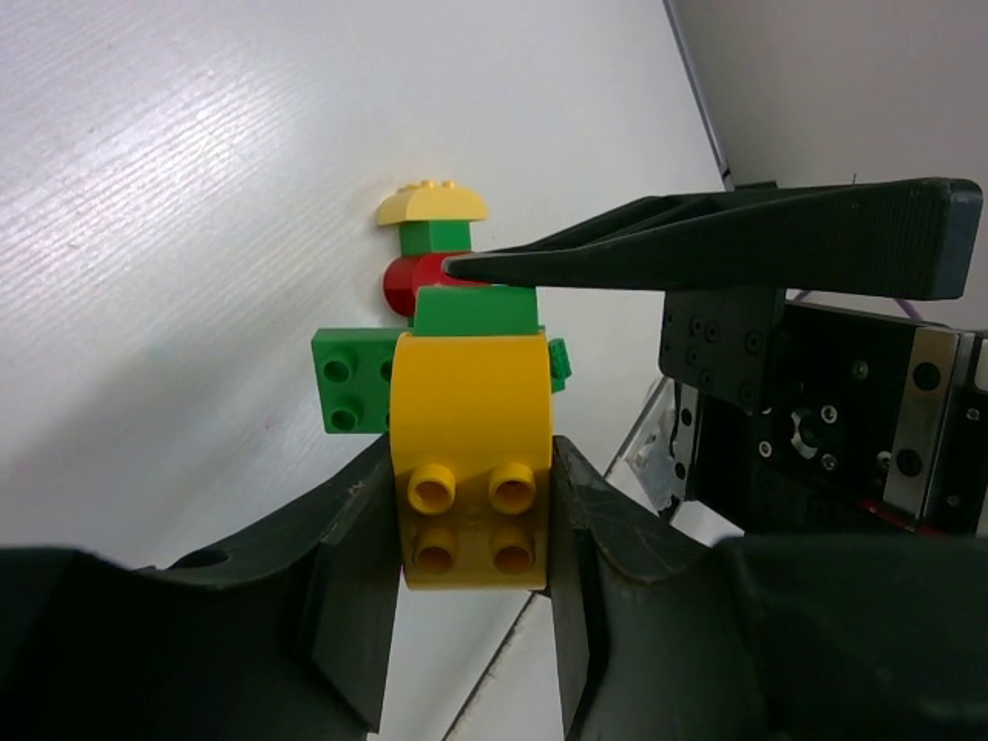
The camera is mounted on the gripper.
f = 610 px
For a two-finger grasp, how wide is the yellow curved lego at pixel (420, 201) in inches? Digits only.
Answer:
0.9
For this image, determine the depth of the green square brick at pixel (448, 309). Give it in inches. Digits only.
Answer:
6.2
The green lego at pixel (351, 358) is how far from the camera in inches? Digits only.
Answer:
6.4
